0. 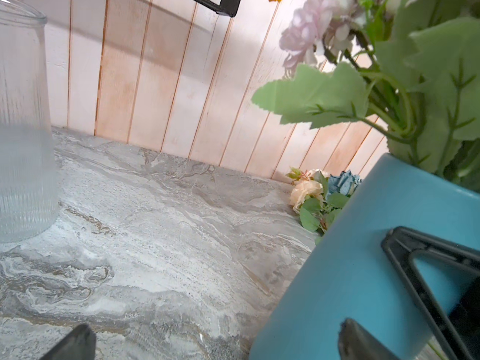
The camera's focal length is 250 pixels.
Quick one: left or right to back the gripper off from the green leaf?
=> Left.
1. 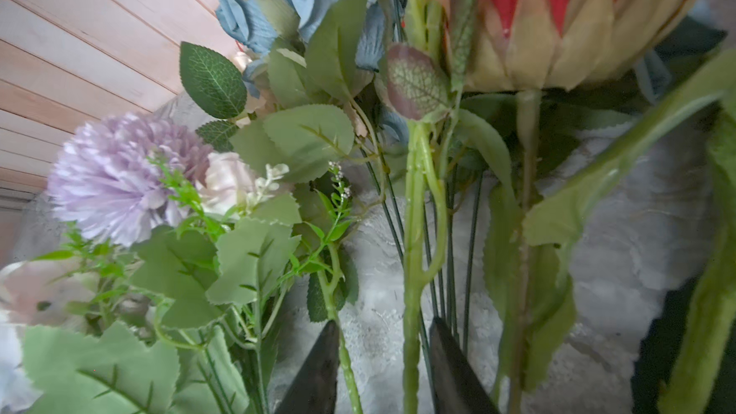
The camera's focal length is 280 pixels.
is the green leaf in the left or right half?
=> Left.
